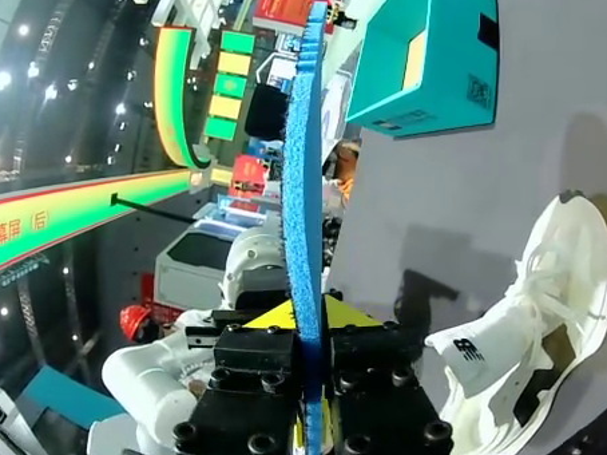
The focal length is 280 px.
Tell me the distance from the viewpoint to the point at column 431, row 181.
49.1 cm.
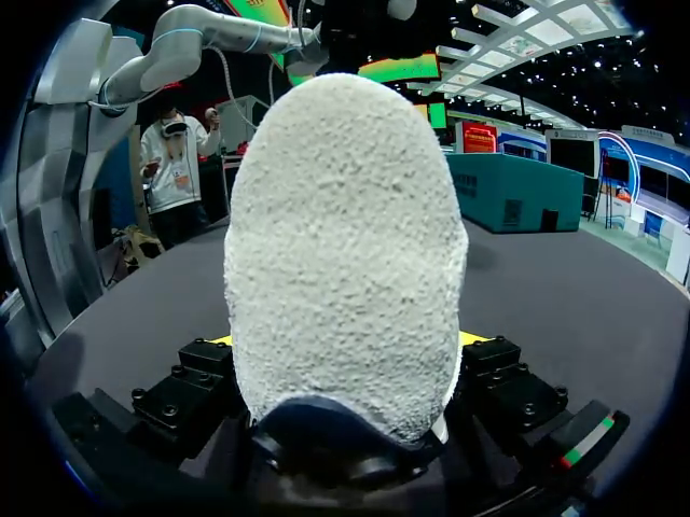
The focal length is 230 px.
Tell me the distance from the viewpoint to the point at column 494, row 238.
32.1 cm.
